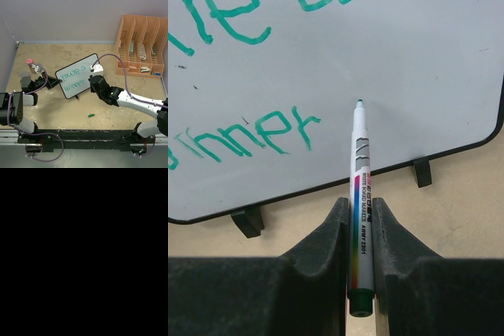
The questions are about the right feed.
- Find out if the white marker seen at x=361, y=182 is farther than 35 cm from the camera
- no
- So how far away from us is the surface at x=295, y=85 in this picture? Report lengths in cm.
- 19.6 cm
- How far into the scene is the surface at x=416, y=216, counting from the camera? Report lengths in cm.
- 27.5 cm
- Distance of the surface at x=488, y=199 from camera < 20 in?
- yes
